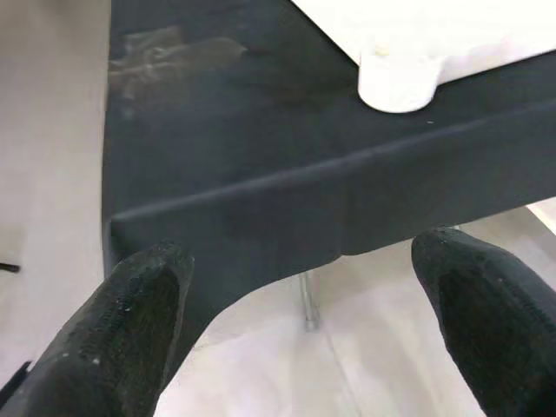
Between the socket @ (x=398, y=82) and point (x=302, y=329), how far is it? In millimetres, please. 719 mm.
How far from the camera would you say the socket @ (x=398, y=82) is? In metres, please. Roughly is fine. 0.27 m.
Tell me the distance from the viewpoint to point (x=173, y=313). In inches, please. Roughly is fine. 3 in.
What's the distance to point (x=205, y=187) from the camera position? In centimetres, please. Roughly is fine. 28 cm.
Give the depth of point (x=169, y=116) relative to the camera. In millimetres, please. 335 mm.
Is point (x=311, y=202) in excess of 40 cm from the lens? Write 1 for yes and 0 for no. 0
